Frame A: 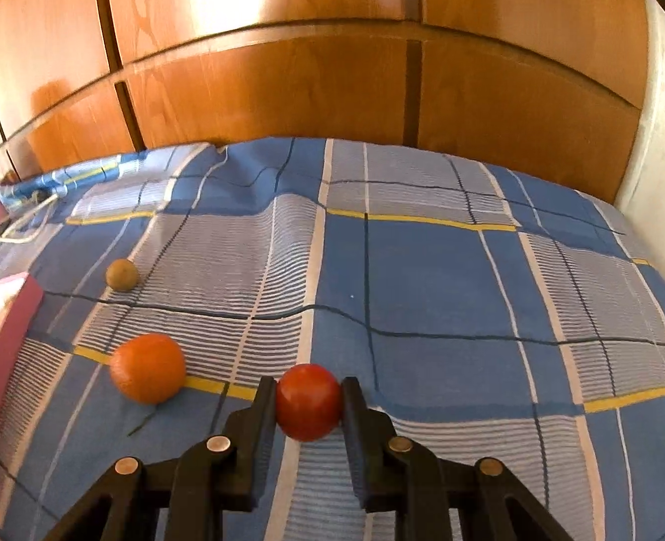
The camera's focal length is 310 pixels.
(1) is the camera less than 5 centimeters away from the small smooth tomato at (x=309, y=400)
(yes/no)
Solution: no
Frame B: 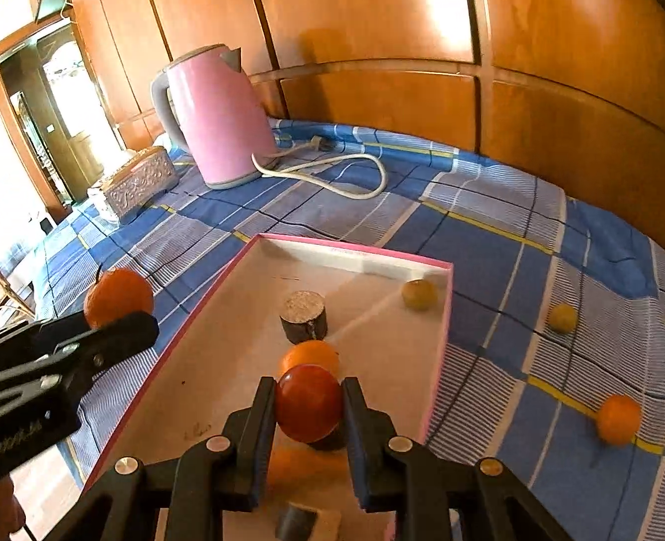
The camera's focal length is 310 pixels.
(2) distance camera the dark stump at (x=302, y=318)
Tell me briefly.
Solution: Looks like 21.3 centimeters.
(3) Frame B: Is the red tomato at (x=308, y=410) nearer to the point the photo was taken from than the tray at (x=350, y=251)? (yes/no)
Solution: yes
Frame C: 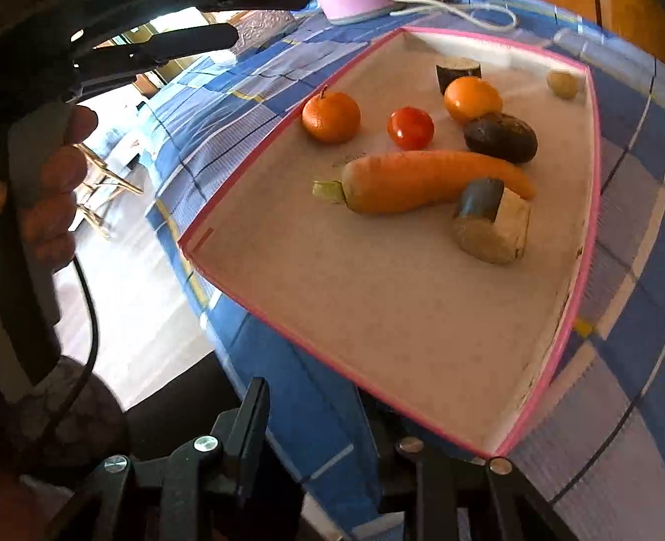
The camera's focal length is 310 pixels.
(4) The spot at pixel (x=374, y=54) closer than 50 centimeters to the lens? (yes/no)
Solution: yes
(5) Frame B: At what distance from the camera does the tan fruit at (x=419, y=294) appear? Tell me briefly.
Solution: Estimated at 23.3 centimeters.
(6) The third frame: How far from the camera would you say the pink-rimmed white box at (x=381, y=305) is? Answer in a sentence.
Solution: It's about 13.4 centimeters away.
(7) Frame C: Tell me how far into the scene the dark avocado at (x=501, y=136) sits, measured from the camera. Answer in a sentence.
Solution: The dark avocado at (x=501, y=136) sits about 13.0 centimeters away.
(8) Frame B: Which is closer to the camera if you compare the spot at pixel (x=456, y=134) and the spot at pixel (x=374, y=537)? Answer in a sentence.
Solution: The spot at pixel (x=374, y=537) is in front.
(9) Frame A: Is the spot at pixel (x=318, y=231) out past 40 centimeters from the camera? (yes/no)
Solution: no
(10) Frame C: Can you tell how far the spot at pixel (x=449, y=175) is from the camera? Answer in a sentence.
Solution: I'd estimate 13.5 centimeters.
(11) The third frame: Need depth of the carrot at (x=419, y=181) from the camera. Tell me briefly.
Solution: 13.4 centimeters.
